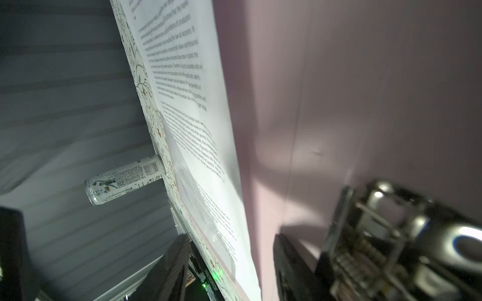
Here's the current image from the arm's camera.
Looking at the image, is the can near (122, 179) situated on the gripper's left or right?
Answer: The answer is left.
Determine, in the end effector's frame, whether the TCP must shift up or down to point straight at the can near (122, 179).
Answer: Shift down.
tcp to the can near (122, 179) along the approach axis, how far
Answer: Close to 22.7 centimeters.
